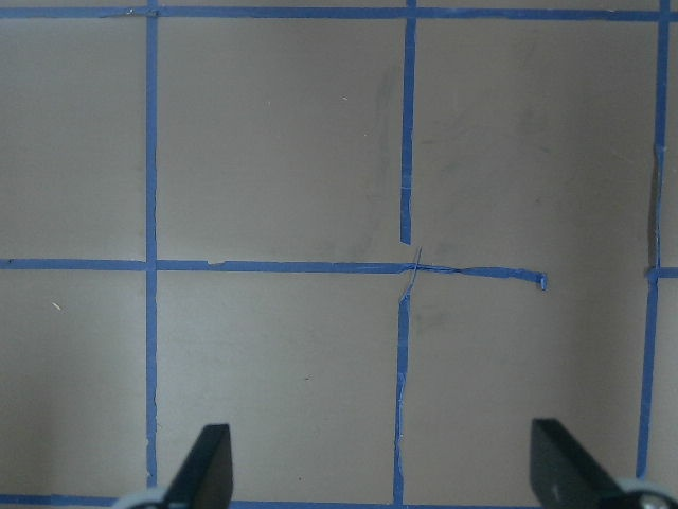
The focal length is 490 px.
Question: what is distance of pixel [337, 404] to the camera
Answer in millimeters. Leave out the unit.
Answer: 481

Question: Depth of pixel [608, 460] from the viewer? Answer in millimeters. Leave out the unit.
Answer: 481

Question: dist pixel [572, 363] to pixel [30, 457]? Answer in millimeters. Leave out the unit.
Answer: 544

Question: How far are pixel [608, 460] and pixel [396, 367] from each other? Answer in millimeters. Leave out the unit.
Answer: 228

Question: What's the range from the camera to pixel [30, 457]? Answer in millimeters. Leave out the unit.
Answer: 489

